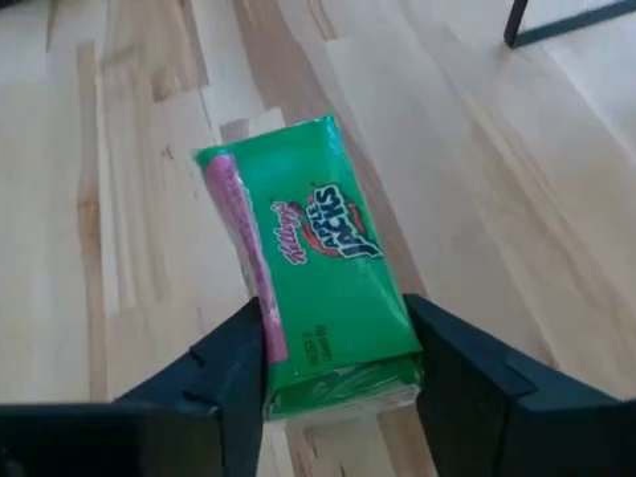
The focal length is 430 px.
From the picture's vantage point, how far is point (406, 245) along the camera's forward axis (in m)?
0.239

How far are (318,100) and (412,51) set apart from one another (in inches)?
2.99

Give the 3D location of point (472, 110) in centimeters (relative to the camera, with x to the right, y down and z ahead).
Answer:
(9.7, -8.1, 27.4)

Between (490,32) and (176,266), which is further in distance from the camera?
(490,32)

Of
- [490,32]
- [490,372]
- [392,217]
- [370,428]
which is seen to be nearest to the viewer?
[490,372]

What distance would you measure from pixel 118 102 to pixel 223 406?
0.317 metres

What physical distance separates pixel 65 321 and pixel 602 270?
0.293 m

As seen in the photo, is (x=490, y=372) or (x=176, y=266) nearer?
(x=490, y=372)

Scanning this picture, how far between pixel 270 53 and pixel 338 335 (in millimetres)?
283

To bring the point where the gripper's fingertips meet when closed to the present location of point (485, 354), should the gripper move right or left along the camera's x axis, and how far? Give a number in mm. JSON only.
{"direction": "right", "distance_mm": 22}

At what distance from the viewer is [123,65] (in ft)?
1.099

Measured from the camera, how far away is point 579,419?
0.047 metres

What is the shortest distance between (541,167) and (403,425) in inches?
6.43

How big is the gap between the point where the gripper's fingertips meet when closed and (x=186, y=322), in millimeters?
150

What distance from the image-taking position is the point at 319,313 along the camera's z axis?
3.55 inches

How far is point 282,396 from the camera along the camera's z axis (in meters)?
0.087

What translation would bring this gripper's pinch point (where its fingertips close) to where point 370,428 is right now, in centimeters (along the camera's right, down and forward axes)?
(1.8, 7.0, 9.1)

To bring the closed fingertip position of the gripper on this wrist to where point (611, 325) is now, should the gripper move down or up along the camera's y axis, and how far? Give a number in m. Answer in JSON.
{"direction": "down", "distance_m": 0.023}

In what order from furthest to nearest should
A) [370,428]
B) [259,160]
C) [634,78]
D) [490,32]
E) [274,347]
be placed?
[490,32] → [634,78] → [370,428] → [259,160] → [274,347]

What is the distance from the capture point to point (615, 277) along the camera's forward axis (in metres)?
0.218

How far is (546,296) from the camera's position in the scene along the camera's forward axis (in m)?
0.218

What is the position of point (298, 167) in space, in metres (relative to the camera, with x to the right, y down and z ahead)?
(-0.005, -0.017, 0.106)

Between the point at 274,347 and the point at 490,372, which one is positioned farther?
the point at 274,347

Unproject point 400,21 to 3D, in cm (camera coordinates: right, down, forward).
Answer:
(6.1, -16.0, 31.8)

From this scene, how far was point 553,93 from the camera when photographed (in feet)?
0.894

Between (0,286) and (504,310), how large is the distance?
29.5 centimetres

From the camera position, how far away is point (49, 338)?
239 mm
